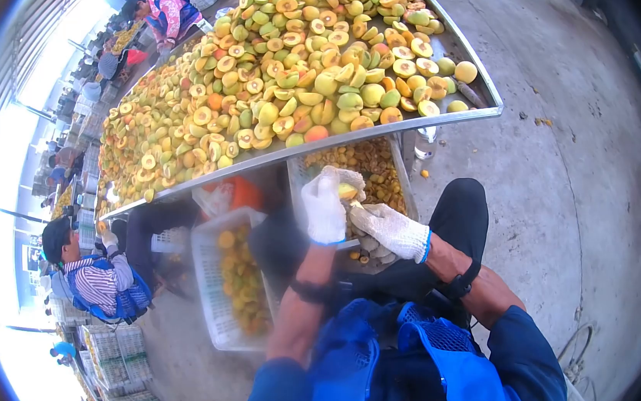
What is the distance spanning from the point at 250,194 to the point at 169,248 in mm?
712

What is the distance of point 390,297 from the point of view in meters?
0.452

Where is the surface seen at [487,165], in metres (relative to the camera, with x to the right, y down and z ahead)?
(0.640, -0.137, 0.733)

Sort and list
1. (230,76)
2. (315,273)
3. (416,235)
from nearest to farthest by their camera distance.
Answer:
1. (416,235)
2. (315,273)
3. (230,76)

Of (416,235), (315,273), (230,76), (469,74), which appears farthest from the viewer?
(230,76)

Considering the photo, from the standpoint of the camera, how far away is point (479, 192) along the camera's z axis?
42.2 cm

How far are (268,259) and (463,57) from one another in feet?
2.515

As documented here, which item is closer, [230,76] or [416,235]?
[416,235]

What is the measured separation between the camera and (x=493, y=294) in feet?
0.896

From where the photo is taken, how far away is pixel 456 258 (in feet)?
1.045

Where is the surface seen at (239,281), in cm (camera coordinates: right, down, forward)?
(-34.3, 33.9, 91.5)

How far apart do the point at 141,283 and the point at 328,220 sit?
1.116 meters

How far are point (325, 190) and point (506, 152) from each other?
826 mm

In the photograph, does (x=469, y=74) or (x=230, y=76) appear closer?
(x=469, y=74)

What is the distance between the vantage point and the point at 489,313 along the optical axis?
0.276 m

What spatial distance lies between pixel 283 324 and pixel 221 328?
2.224ft

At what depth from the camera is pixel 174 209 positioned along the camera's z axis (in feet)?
3.913

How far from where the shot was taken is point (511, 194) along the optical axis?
66.7 cm

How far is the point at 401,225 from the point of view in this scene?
1.128 ft

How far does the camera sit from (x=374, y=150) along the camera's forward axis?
2.640 ft

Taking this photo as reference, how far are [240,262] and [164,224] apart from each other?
586 millimetres

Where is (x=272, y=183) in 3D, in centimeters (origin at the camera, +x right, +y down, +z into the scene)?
(-21.7, -7.9, 105.1)
